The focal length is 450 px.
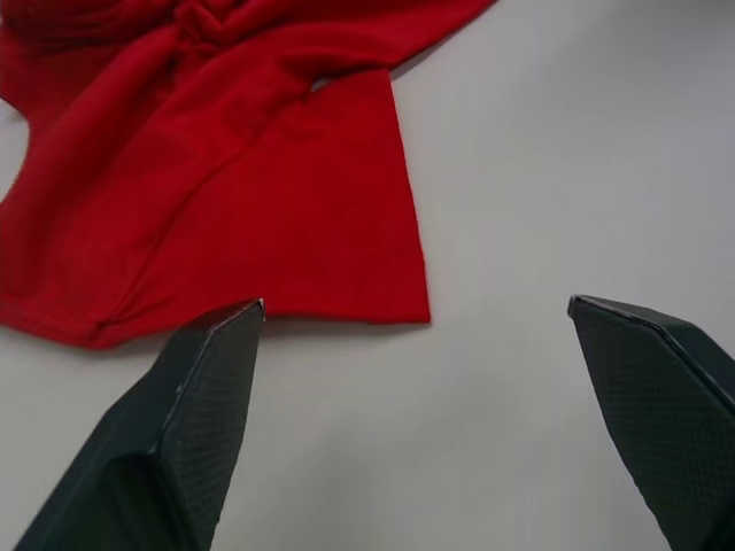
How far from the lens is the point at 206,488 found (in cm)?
6.5

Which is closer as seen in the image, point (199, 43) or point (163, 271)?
point (163, 271)

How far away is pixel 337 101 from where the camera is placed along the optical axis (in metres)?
0.228

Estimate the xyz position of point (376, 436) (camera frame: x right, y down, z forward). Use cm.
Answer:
(0.2, 4.7, 13.0)

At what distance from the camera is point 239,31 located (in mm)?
241

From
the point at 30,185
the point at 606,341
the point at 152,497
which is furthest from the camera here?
the point at 30,185

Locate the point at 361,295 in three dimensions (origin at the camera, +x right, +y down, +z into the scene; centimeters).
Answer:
(-0.2, 0.8, 16.1)

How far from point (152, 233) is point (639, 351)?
16.6cm

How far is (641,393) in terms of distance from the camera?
74mm

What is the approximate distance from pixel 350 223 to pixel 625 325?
0.120 m

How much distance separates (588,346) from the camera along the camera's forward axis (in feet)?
0.301

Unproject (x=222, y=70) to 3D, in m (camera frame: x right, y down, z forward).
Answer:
(-0.075, -0.105, 0.230)

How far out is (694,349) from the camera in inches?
2.58

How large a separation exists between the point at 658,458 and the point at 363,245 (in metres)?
0.122

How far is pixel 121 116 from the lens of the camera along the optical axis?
20.3 centimetres

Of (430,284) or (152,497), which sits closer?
(152,497)

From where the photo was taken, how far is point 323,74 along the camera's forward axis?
239 mm

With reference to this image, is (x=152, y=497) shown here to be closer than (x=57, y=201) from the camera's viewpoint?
Yes

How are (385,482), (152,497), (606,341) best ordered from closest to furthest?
1. (152,497)
2. (606,341)
3. (385,482)

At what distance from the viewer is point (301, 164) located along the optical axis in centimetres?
20.8

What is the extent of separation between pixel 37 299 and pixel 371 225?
13.7 cm

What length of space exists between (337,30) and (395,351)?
0.182m

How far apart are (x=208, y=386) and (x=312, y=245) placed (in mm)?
116
